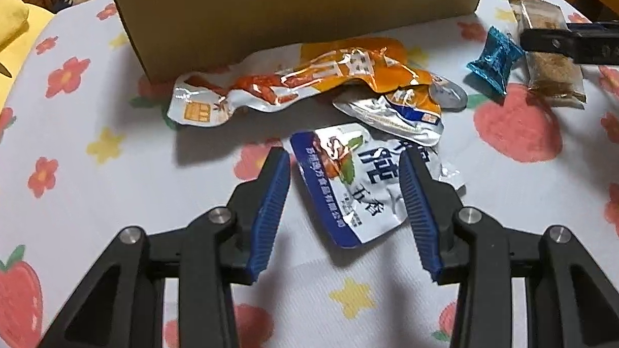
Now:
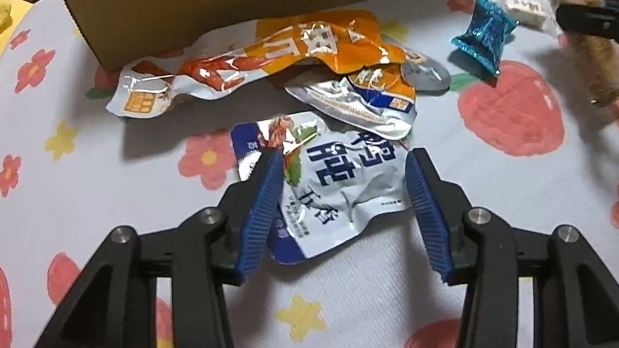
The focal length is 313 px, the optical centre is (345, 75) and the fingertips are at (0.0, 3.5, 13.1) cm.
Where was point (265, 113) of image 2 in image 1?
[317, 123]
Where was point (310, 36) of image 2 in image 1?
[350, 59]
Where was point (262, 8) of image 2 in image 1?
[301, 32]
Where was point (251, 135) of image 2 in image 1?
[307, 142]
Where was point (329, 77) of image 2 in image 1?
[369, 96]
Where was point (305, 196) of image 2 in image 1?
[357, 192]
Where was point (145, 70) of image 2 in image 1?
[199, 84]
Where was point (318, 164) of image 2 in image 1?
[368, 166]
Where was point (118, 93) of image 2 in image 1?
[174, 103]
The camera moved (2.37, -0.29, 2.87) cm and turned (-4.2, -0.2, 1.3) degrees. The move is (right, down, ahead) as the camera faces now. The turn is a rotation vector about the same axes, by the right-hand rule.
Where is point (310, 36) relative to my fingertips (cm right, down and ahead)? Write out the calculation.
Same point in image 1: (350, 59)
Lens distortion: small
Without the rotation = (350, 59) rotated by (4.2, 0.2, -1.3) degrees = (351, 36)
Parallax in x = 351 - 310 = 41 px
Pixels from centre = 351 - 345 = 6 px
Depth = (focal length * move right - pixels from centre * move ahead) / parallax = (313 * 2.37 - 6 * 2.87) / 41 = (741.81 - 17.22) / 41 = 724.59 / 41 = 17.7 cm
Right of the camera = (x - centre x) * depth / focal length = (310 - 345) * 17.7 / 313 = -2.0 cm
Down from the camera = (y - centre y) * depth / focal length = (36 - 75) * 17.7 / 313 = -2.2 cm
Offset = (right, down, depth) - fingertips = (-2.0, -2.2, 17.7) - (0.0, 3.5, 13.1) = (-2.0, -5.7, 4.6) cm
Would the fingertips close on that exact spot? no
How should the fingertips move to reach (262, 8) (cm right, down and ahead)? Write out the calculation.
Same point in image 1: (301, 32)
Lens distortion: too large to triangulate
Estimated depth: about 19.9 cm
Right of the camera: about -5.5 cm
Down from the camera: about -4.5 cm
Offset = (right, down, depth) - fingertips = (-5.5, -4.5, 19.9) - (0.0, 3.5, 13.1) = (-5.5, -8.0, 6.8) cm
Would the fingertips close on that exact spot? no
